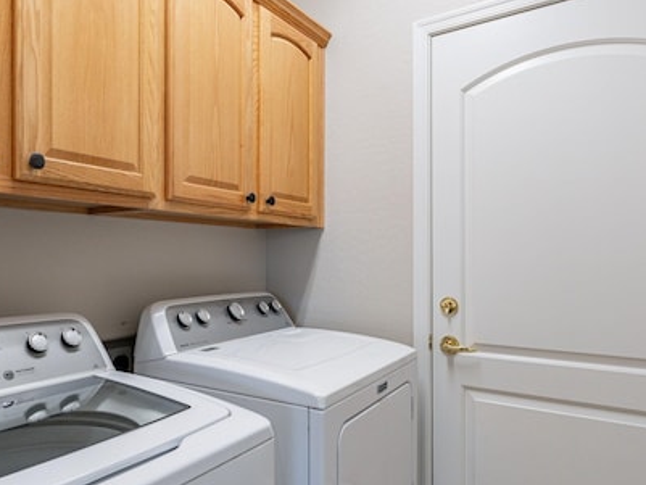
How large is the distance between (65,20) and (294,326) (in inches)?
57.0

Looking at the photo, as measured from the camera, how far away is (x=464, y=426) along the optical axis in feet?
6.08

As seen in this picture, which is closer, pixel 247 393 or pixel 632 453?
pixel 247 393

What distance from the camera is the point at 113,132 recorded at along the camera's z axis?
3.86 feet

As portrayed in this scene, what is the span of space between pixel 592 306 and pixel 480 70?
2.98 feet

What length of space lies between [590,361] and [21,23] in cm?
187

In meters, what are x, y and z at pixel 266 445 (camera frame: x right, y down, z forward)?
(-0.12, 0.42, 0.97)

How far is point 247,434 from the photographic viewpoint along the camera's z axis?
0.92 m

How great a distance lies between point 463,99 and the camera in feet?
6.22

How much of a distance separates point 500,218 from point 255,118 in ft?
3.10

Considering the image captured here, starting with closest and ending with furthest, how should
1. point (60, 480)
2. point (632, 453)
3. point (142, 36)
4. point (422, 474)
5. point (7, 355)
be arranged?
1. point (60, 480)
2. point (7, 355)
3. point (142, 36)
4. point (632, 453)
5. point (422, 474)

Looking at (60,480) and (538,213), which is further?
(538,213)

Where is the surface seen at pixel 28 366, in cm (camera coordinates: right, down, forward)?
(-73, 31, 110)

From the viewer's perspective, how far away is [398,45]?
2.03 m

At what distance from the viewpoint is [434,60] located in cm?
195

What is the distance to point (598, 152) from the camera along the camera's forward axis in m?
1.68

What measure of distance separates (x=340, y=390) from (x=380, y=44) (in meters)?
1.47

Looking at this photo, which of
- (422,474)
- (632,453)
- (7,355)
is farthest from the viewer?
(422,474)

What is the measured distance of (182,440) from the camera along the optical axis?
859 mm

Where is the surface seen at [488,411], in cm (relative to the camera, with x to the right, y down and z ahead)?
(60, 62, 182)

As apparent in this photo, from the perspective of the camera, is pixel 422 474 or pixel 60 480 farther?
pixel 422 474

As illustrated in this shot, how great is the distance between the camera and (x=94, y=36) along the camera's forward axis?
1.13m

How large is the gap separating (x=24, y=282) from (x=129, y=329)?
41cm
